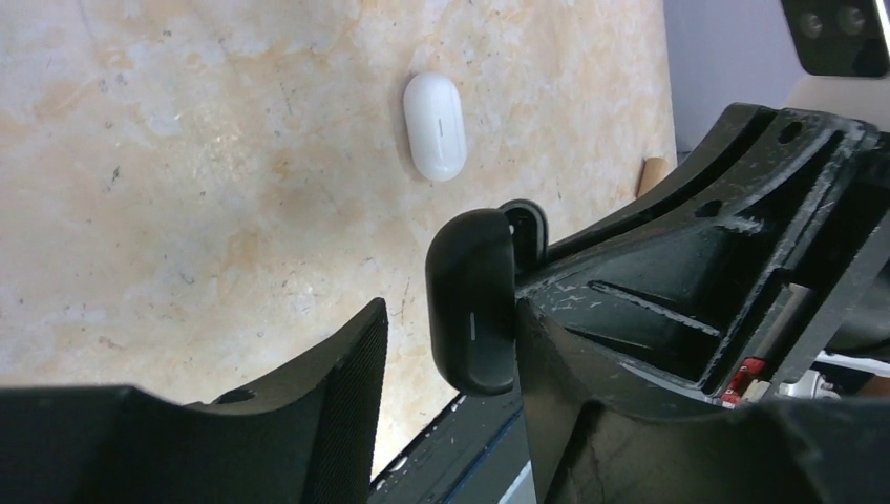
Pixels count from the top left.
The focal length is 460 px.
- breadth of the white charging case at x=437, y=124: 3.6 centimeters
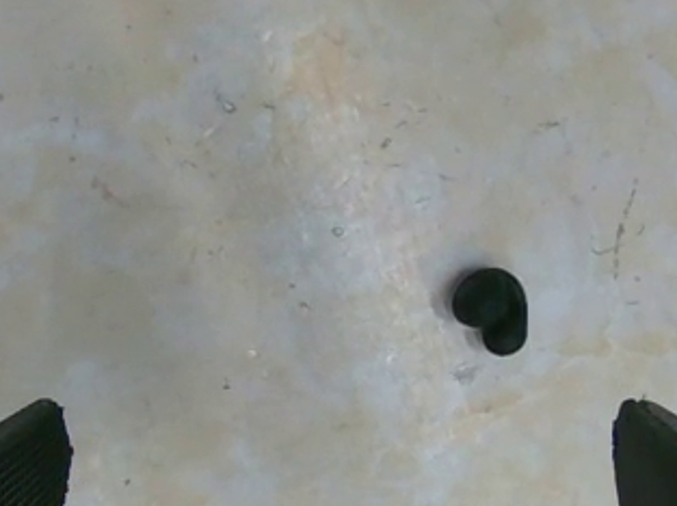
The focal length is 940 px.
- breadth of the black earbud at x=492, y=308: 2.4 centimeters
